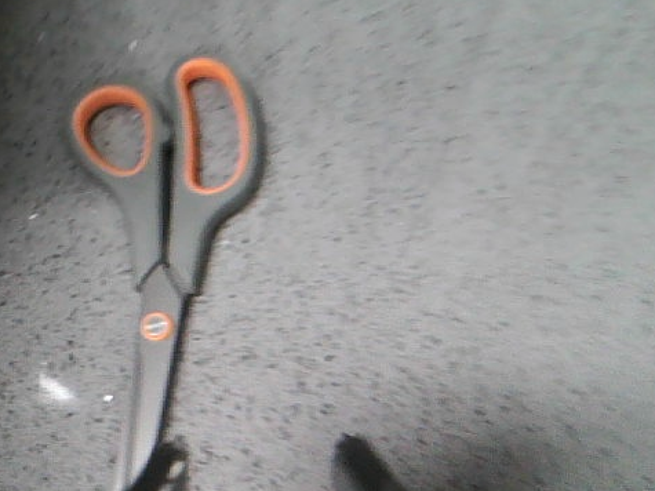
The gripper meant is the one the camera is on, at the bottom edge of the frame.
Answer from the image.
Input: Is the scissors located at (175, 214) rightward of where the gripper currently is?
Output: no
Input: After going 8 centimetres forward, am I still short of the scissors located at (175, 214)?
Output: yes
